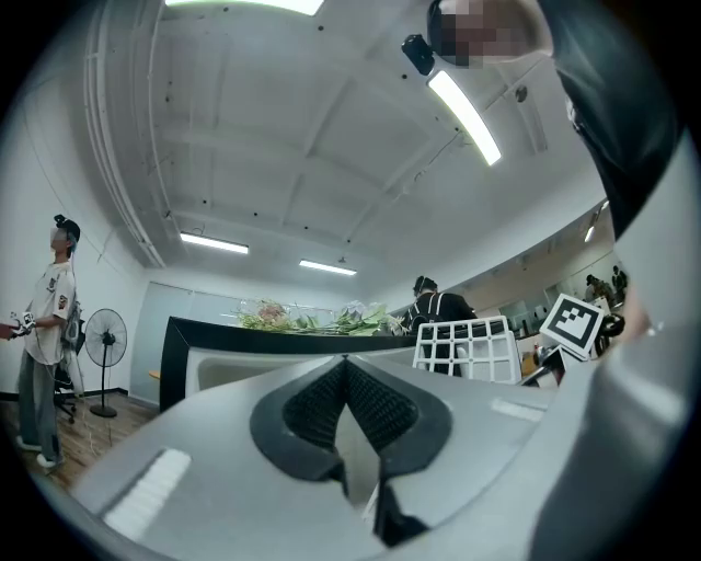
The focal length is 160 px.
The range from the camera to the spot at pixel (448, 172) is 245 centimetres.
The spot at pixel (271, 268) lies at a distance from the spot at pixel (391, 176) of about 360 centimetres.
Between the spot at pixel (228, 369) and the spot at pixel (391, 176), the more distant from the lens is the spot at pixel (391, 176).
